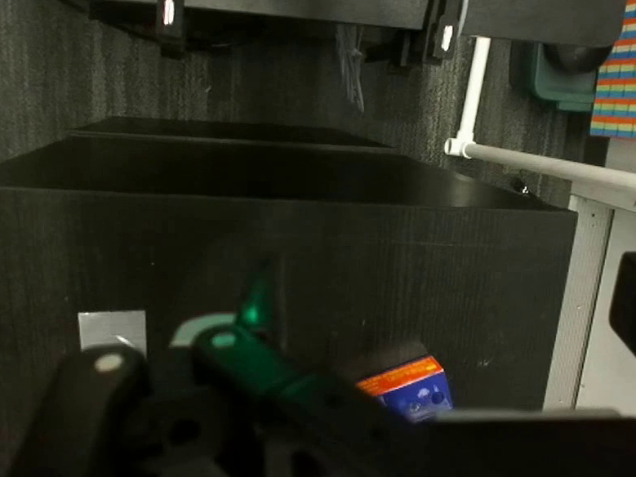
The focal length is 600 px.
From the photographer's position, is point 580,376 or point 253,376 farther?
point 580,376

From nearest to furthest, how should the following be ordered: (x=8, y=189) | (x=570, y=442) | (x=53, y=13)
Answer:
(x=570, y=442), (x=8, y=189), (x=53, y=13)

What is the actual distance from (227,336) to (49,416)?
32 millimetres

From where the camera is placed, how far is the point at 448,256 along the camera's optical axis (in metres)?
0.52

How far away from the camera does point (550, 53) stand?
1508 millimetres

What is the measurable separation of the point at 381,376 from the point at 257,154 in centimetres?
35.2

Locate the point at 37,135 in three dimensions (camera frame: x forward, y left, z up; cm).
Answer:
(128.1, 57.5, 21.2)

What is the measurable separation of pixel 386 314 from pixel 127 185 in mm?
236

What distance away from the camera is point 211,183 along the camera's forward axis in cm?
51.7

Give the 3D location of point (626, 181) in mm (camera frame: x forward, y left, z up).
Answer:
(1034, -547, 101)

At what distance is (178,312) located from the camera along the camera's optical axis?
0.47 meters

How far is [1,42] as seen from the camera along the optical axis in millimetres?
1237

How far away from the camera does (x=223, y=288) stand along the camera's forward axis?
472 millimetres

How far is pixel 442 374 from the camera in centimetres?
53.1

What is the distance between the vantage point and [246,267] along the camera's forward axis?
1.549ft

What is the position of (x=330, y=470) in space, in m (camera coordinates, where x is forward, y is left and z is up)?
(0.086, -0.002, -0.034)

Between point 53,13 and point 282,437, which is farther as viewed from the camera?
point 53,13

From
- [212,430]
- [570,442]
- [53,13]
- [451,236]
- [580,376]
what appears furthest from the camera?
[580,376]

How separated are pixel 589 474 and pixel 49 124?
136.3 centimetres

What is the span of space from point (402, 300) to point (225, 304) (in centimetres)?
15.2

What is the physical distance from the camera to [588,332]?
185.0cm

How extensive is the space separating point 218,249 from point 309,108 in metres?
0.96

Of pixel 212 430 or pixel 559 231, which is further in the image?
pixel 559 231
